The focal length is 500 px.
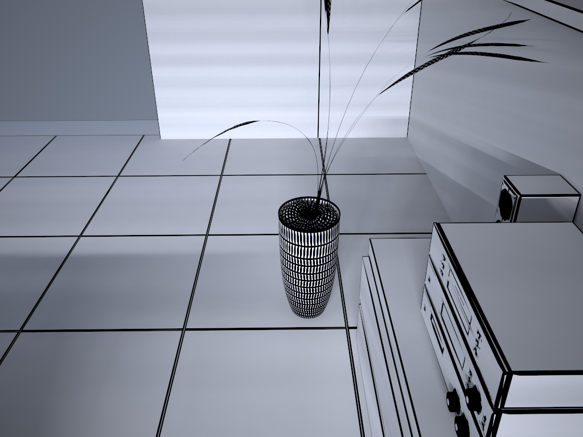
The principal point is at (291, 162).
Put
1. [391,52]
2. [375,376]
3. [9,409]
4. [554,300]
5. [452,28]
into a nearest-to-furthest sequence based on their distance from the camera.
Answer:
1. [554,300]
2. [375,376]
3. [9,409]
4. [452,28]
5. [391,52]

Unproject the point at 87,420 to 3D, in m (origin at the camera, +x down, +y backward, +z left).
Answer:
(0.78, -1.52, 0.62)

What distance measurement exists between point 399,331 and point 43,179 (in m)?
2.39

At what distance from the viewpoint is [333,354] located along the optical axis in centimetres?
175

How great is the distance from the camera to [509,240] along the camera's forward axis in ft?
3.64

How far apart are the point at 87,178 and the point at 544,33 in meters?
2.42

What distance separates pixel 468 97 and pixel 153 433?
1794 millimetres

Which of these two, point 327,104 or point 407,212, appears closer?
point 407,212

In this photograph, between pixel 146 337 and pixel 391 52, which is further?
pixel 391 52

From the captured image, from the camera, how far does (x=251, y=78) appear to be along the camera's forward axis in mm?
3212

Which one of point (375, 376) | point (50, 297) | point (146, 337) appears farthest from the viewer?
point (50, 297)

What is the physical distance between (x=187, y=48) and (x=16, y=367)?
2017mm

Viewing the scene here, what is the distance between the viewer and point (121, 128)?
11.7ft

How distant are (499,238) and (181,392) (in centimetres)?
111

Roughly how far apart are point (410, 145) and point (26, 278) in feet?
7.56

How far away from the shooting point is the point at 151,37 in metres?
3.09

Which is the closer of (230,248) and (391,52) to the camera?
(230,248)

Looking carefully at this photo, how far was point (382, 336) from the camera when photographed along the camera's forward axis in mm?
1292

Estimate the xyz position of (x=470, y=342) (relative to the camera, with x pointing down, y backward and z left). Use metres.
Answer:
(0.34, -0.94, -0.34)

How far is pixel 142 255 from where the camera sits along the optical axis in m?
2.26

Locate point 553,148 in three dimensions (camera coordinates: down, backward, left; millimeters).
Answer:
(-44, -1532, -799)

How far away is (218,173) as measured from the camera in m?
2.95

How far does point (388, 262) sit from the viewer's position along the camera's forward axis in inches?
58.5
